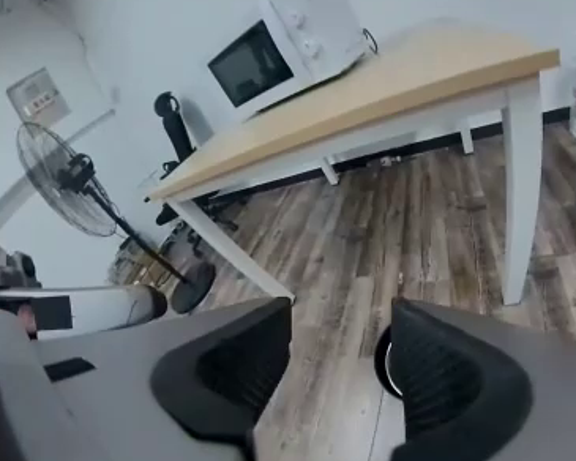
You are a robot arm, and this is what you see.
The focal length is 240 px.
Q: From the camera, how far is pixel (207, 248)?
A: 2.30 metres.
Q: Could you figure out which of pixel (324, 291) and pixel (291, 228) is farther away?
A: Pixel (291, 228).
Q: How far is pixel (338, 389) from me, looking through this camera?
A: 0.84 metres.
Q: From this vantage point, how far off is pixel (177, 123)?
A: 1.87 metres.
Q: Tell me the distance between pixel (324, 291) and pixel (207, 248).
A: 1.45 metres.
Q: the depth at pixel (403, 97)?
A: 0.26 metres.
